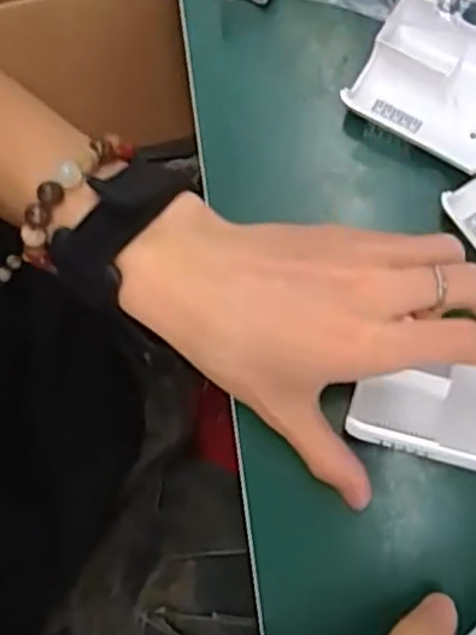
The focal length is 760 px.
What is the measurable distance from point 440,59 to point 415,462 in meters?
0.20

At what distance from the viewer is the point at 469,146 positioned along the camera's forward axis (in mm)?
371

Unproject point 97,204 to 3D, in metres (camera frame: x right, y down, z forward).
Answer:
(-0.053, -0.044, 0.303)

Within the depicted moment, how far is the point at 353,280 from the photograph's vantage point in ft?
0.97

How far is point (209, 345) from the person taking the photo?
0.30 meters

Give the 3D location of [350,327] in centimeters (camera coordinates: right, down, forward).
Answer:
(4.3, 0.3, 28.4)

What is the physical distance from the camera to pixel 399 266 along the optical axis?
0.999ft

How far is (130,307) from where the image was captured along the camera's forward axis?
1.007ft

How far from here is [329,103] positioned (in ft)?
1.29

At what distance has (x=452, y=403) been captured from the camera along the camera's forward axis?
1.132 ft

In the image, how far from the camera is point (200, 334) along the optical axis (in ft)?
0.98

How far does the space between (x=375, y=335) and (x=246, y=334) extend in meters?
0.05

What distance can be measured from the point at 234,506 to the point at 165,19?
1.803 ft

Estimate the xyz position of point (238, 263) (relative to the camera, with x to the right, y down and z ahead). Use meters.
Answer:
(0.001, -0.022, 0.301)

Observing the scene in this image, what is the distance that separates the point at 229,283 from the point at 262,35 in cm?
17.1

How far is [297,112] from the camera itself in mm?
399
